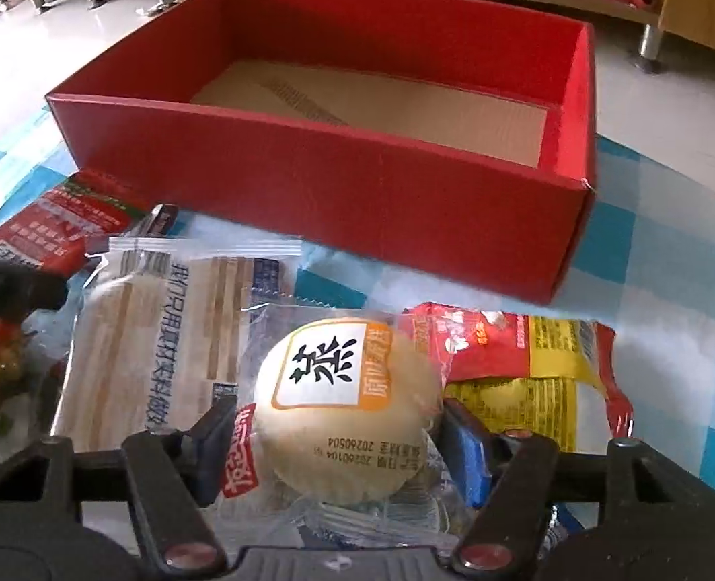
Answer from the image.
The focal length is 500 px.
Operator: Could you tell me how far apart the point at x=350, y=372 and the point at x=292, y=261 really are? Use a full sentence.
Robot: The distance separating the point at x=350, y=372 and the point at x=292, y=261 is roughly 0.122m.
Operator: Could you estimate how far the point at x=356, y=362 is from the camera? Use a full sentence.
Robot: The image puts the point at x=356, y=362 at a depth of 0.125m.
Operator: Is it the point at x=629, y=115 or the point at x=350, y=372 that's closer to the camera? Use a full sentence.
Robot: The nearer to the camera, of the point at x=629, y=115 and the point at x=350, y=372, is the point at x=350, y=372.
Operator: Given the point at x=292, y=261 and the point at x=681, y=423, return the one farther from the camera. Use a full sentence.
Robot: Comparing the point at x=681, y=423 and the point at x=292, y=261, the more distant object is the point at x=292, y=261.
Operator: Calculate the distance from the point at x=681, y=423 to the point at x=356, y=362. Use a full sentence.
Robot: Measured point to point, the point at x=681, y=423 and the point at x=356, y=362 are 0.152m apart.
